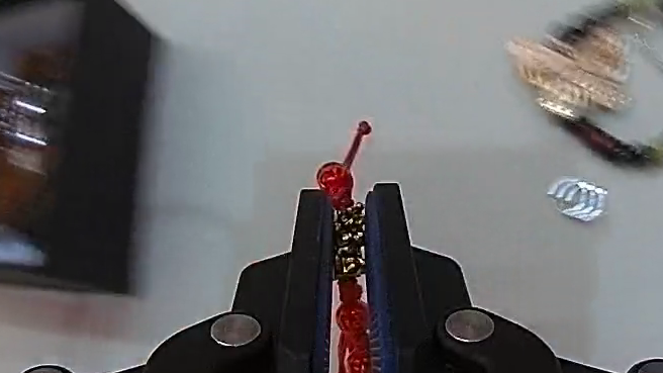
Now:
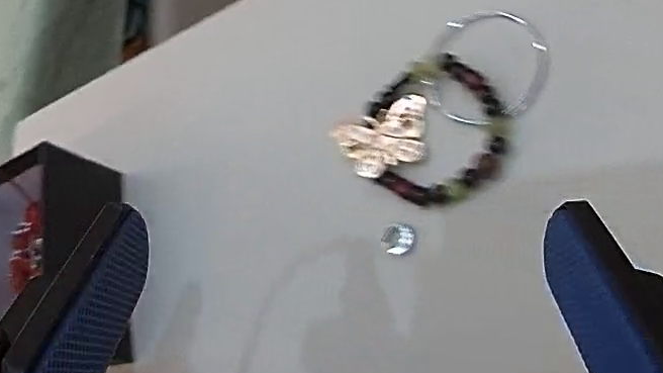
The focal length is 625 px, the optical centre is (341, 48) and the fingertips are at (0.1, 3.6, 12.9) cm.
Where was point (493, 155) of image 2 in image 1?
out of view
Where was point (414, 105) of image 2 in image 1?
[620, 43]
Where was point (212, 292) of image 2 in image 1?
[256, 224]
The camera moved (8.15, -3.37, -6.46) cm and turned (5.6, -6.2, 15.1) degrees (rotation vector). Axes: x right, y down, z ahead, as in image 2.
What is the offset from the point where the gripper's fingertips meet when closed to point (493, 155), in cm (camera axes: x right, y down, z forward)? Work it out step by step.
In image 1: out of view, so can't triangulate
Depth: about 23.3 cm
Right of the camera: about 5.9 cm
Down from the camera: about 4.1 cm
Offset = (right, down, depth) - fingertips = (5.9, 4.1, 23.3) - (0.1, 3.6, 12.9) = (5.8, 0.5, 10.4) cm
Between the fingers? no
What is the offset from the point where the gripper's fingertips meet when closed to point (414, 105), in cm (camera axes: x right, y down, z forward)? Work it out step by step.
In image 1: (620, 43)
Lens distortion: large, but it has little effect on this depth
Without the rotation = (620, 43) rotated by (-5.6, 6.2, -15.1) degrees = (701, 19)
Disparity in x = 701 - 414 = 287 px
Pixels from centre = 701 - 341 = 360 px
Depth = (focal length * move right - pixels from centre * move ahead) / disparity = (625 * 8.15 - 360 * (-6.46)) / 287 = (5093.75 - (-2325.6)) / 287 = 7419.35 / 287 = 25.9 cm
Right of the camera = (x - centre x) * depth / focal length = (414 - 341) * 25.9 / 625 = 3.0 cm
Down from the camera = (y - centre y) * depth / focal length = (105 - 48) * 25.9 / 625 = 2.4 cm
Offset = (right, down, depth) - fingertips = (3.0, 2.4, 25.9) - (0.1, 3.6, 12.9) = (2.9, -1.2, 13.0) cm
Between the fingers? no
